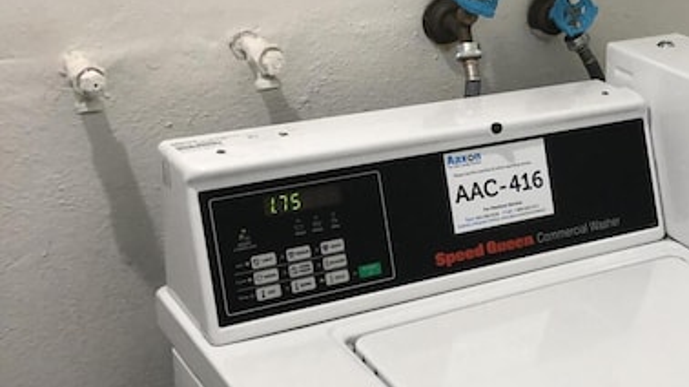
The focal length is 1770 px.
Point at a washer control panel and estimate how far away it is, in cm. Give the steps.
Position in the image: (421, 218)
Endpoints: (210, 258), (651, 174)
Size in pixels = √((651 − 210)² + (258 − 174)²) = 449 px
True size ≈ 44.0 cm
Distance from the camera = focal length × true size ÷ size in pixels = 1770 × 44.0 ÷ 449 = 173.5 cm
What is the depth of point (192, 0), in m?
1.759
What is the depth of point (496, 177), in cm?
177.5
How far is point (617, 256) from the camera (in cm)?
184.0
